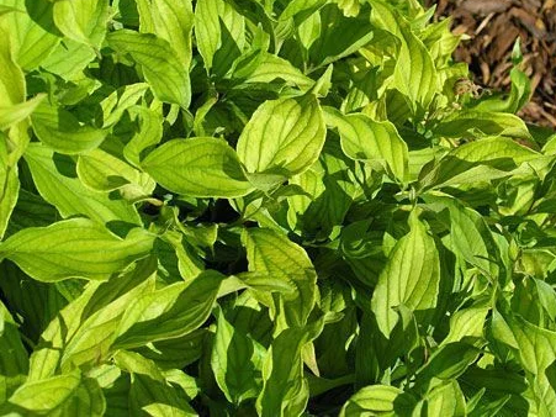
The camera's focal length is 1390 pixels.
distance camera to the oval leaf at (197, 168)	77.5 cm.
the green leaf at (407, 278) z distance from camera	81.2 cm.
the spot at (168, 274) z-depth	80.8 cm.
the spot at (86, 332) distance from lens	73.8 cm.
the spot at (67, 259) observed depth	74.3 cm.
the spot at (303, 270) depth (from camera)	80.2 cm.
